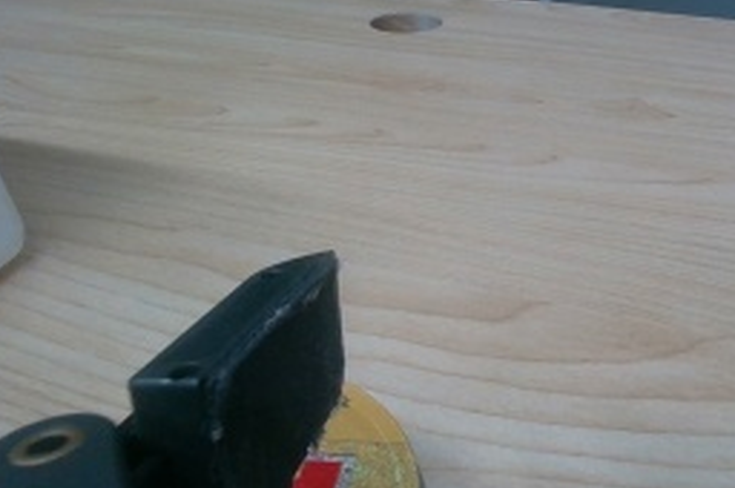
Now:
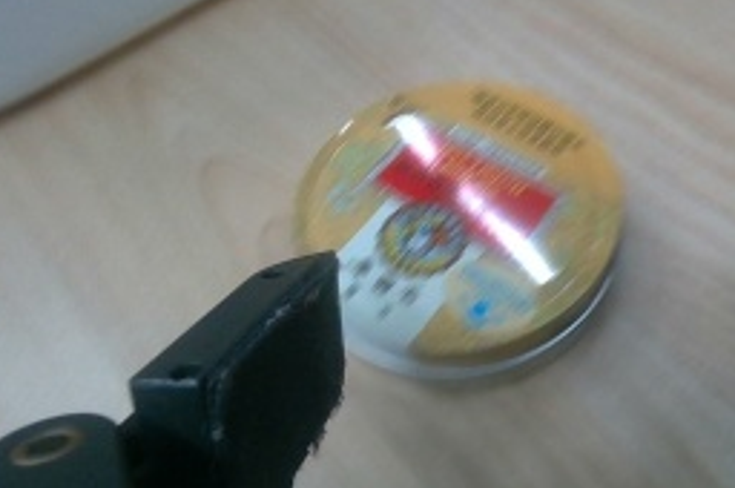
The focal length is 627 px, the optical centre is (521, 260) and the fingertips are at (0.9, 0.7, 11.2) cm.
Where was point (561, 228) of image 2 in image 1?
out of view
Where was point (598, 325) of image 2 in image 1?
out of view
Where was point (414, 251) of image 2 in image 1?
out of view
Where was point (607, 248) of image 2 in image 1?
out of view
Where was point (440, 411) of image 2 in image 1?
out of view
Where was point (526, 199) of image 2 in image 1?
[308, 481]
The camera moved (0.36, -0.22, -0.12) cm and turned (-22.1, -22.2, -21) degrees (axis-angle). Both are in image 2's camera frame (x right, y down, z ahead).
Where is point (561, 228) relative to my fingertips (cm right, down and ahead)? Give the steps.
In image 1: out of view, so can't triangulate
Estimated depth ≈ 12.9 cm
Right of the camera = (x - centre x) * depth / focal length = (561 - 521) * 12.9 / 627 = 0.8 cm
Down from the camera = (y - centre y) * depth / focal length = (228 - 260) * 12.9 / 627 = -0.7 cm
From the fingertips = (right, down, depth) - fingertips = (0.8, -0.7, 12.9) - (0.9, 0.7, 11.2) = (-0.1, -1.4, 1.7) cm
Between the fingers? no
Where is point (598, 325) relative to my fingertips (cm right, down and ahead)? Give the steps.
In image 1: out of view, so can't triangulate
Estimated depth ≈ 14.5 cm
Right of the camera = (x - centre x) * depth / focal length = (598 - 521) * 14.5 / 627 = 1.8 cm
Down from the camera = (y - centre y) * depth / focal length = (325 - 260) * 14.5 / 627 = 1.5 cm
From the fingertips = (right, down, depth) - fingertips = (1.8, 1.5, 14.5) - (0.9, 0.7, 11.2) = (0.9, 0.8, 3.3) cm
Between the fingers? no
